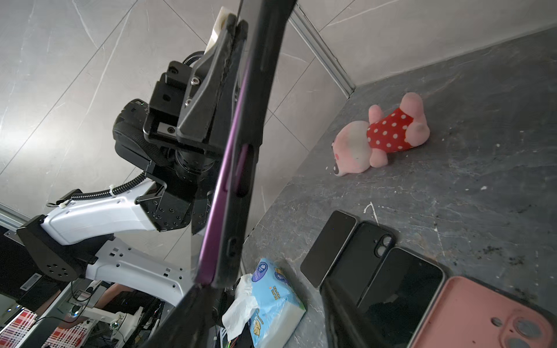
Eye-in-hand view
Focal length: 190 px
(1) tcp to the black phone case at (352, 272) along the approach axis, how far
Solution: Around 16.5 centimeters
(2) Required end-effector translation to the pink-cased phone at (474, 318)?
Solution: Right by 21.5 centimeters, down by 12.8 centimeters, forward by 5.9 centimeters
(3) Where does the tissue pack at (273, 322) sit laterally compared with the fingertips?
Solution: Right by 0.8 centimeters
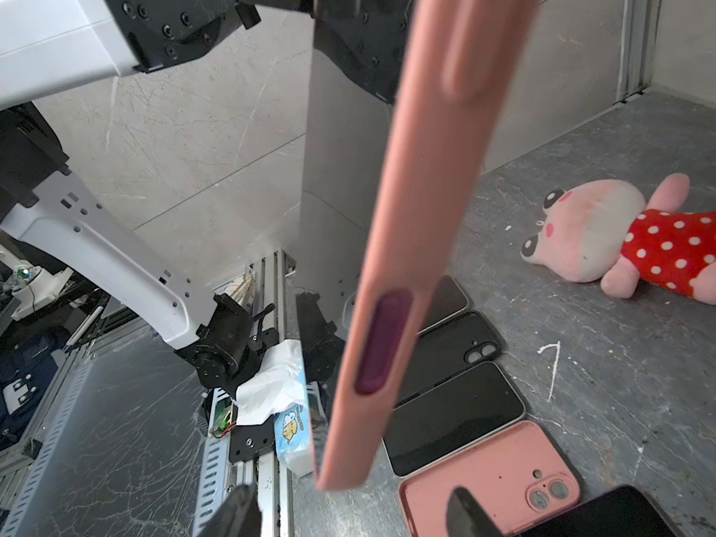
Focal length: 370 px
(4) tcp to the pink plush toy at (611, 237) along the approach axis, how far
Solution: Around 30.6 centimeters
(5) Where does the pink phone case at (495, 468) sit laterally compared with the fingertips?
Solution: Right by 13.0 centimeters
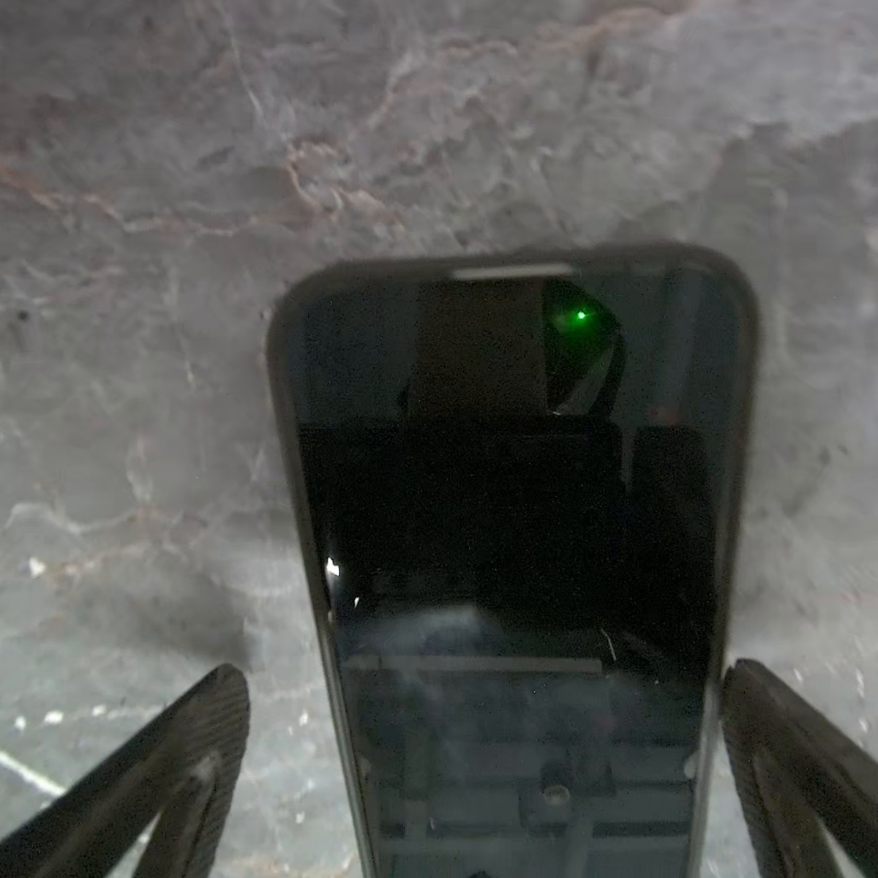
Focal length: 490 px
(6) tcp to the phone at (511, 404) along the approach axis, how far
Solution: Around 1.6 centimeters
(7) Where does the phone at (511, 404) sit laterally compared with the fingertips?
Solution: Right by 0.4 centimeters
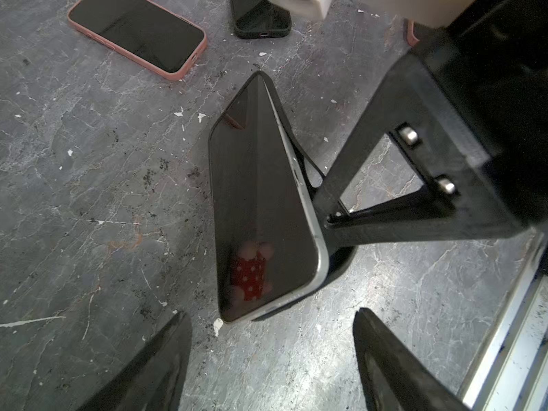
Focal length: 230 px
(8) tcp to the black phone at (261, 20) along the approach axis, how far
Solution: Around 29.6 centimeters
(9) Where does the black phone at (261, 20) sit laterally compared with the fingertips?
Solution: Left by 1.5 centimeters
